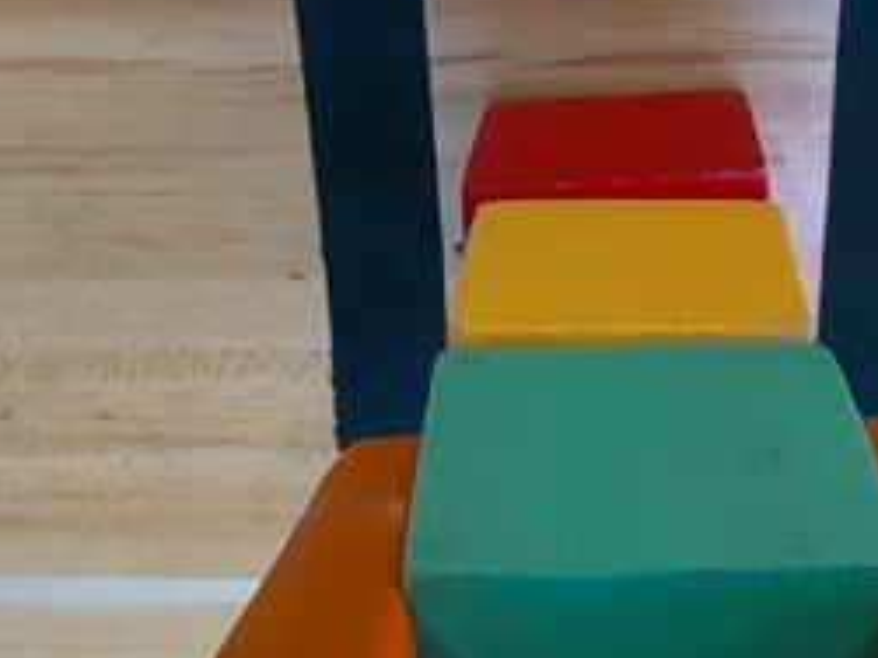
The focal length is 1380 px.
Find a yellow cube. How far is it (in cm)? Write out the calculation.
Pixel: (561, 271)
Opposite edges: (463, 273), (795, 273)
Size in the image = 795 - 463 = 332 px
Real size ~ 3.7 cm
Depth = focal length * real size / size in the image = 1380 * 3.7 / 332 = 15.4 cm
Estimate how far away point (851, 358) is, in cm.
23.2
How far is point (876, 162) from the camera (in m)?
0.216
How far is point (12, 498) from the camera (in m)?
0.252
